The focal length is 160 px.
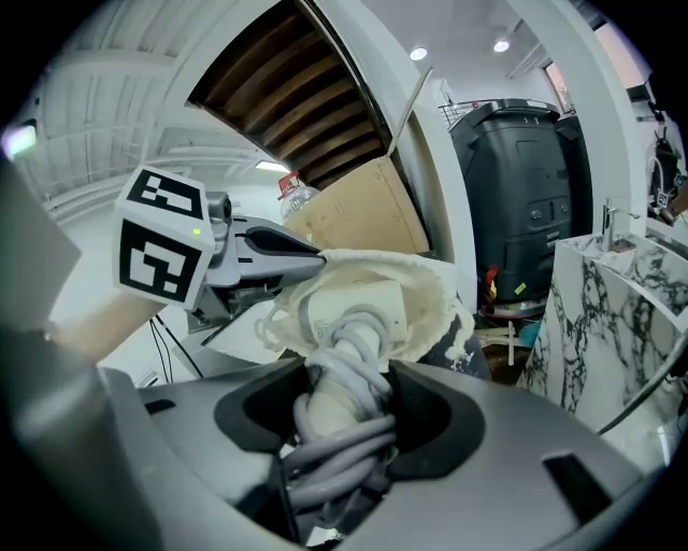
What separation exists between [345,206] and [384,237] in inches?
5.73

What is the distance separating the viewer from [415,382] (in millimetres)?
73

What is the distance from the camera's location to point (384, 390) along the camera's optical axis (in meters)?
0.089

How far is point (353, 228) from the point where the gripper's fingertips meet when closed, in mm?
430

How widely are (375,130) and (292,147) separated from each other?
103.1cm

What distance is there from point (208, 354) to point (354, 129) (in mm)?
2386

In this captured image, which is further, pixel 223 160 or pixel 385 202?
pixel 223 160

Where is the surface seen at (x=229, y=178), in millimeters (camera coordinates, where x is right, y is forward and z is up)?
(-2213, 2393, 1927)

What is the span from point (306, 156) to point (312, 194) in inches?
68.97

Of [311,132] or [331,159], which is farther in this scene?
[331,159]

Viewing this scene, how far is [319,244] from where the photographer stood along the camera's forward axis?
0.555m

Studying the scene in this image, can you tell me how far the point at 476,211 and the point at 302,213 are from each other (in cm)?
79.2

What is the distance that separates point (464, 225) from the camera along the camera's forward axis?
0.554m

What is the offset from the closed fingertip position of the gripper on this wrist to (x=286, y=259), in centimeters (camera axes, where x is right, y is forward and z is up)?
(-5.3, 5.0, 7.3)

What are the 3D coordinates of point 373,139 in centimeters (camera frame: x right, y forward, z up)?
(35.6, 171.4, 182.6)

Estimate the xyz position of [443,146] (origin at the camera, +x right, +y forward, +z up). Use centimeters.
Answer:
(36.5, 45.4, 49.8)

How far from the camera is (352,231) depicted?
0.489 m

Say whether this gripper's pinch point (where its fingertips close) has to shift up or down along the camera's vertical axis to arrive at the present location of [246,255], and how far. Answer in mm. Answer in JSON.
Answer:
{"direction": "up", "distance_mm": 75}

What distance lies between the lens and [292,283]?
17.4cm

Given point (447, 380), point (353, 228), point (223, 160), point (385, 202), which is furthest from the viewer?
point (223, 160)

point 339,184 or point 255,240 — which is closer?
point 255,240

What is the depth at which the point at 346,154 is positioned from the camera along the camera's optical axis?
1.910 meters

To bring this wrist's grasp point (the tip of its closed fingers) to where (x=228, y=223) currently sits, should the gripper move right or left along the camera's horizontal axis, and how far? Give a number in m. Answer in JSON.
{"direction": "left", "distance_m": 0.105}

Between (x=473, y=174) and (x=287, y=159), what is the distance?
7.204 ft

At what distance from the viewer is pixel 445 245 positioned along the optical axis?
2.469 feet

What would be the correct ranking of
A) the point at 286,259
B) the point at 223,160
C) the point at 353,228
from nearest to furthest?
the point at 286,259, the point at 353,228, the point at 223,160

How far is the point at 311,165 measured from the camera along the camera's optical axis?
2.012 meters
